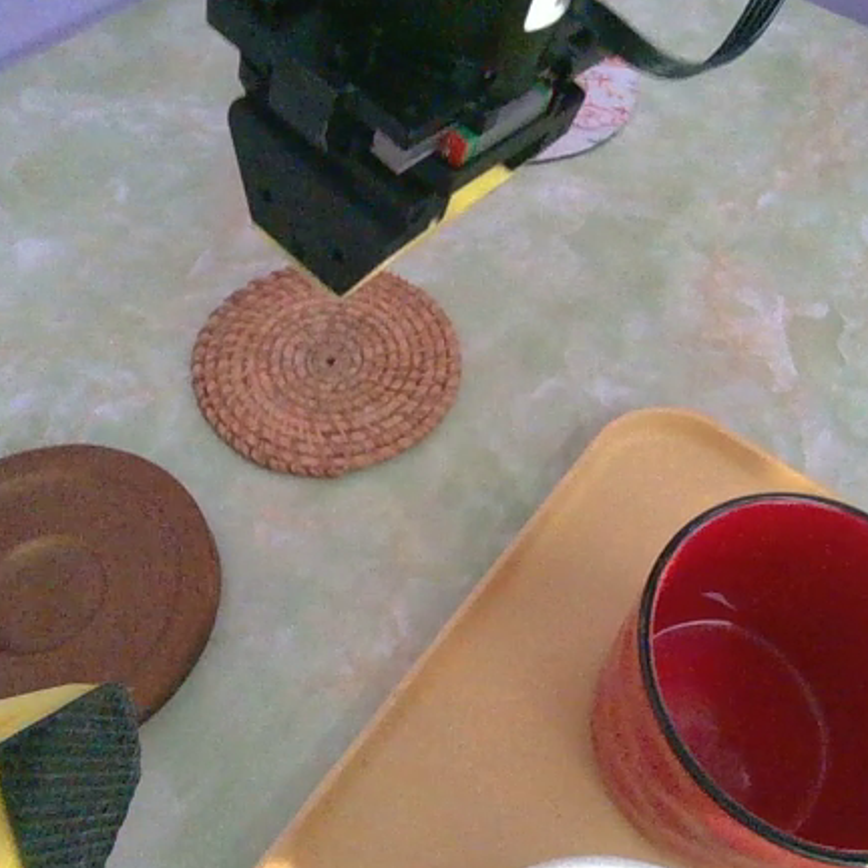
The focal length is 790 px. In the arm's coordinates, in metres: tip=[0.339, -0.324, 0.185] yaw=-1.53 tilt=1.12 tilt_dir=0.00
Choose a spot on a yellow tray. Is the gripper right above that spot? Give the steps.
Yellow tray: pixel (467, 784)
Spot straight below the gripper: (466, 850)
Offset right in the picture: about 0.000 m
Offset up in the picture: about 0.018 m
Picture right, in the arm's axes = (cos(yaw), sin(yaw)) = (cos(-1.53), sin(-1.53)) = (0.041, -0.999)
Picture up, in the arm's axes = (-sin(yaw), cos(yaw)) = (0.999, 0.041)
Move = offset right * picture right + offset up * picture up = 0.000 * (0.041, -0.999) + 0.018 * (0.999, 0.041) = (0.018, 0.001) m
Target = tip + move = (0.339, -0.324) + (0.018, 0.001) = (0.357, -0.323) m
Length of the move = sqrt(0.018^2 + 0.001^2) = 0.018 m
Lined up (within 0.02 m)? 0.018 < 0.02, so yes
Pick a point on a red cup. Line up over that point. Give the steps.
Red cup: pixel (774, 658)
Spot straight below the gripper: (466, 850)
Offset right in the picture: about 0.101 m
Offset up in the picture: about 0.059 m
Picture right, in the arm's axes = (cos(yaw), sin(yaw)) = (cos(-1.53), sin(-1.53)) = (0.041, -0.999)
Picture up, in the arm's axes = (-sin(yaw), cos(yaw)) = (0.999, 0.041)
Move = offset right * picture right + offset up * picture up = 0.101 * (0.041, -0.999) + 0.059 * (0.999, 0.041) = (0.063, -0.098) m
Target = tip + move = (0.339, -0.324) + (0.063, -0.098) = (0.402, -0.422) m
Length of the move = sqrt(0.063^2 + (-0.098)^2) = 0.117 m
Lined up before moving (within 0.02 m)? 0.117 >= 0.02, so no
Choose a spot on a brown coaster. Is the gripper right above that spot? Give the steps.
Brown coaster: pixel (318, 382)
Spot straight below the gripper: (466, 850)
Offset right in the picture: about -0.065 m
Offset up in the picture: about 0.165 m
Picture right, in the arm's axes = (cos(yaw), sin(yaw)) = (cos(-1.53), sin(-1.53)) = (0.041, -0.999)
Picture up, in the arm's axes = (-sin(yaw), cos(yaw)) = (0.999, 0.041)
Move = offset right * picture right + offset up * picture up = -0.065 * (0.041, -0.999) + 0.165 * (0.999, 0.041) = (0.162, 0.072) m
Target = tip + move = (0.339, -0.324) + (0.162, 0.072) = (0.501, -0.252) m
Length of the move = sqrt(0.162^2 + 0.072^2) = 0.177 m
Lined up (within 0.02 m)? 0.177 >= 0.02, so no
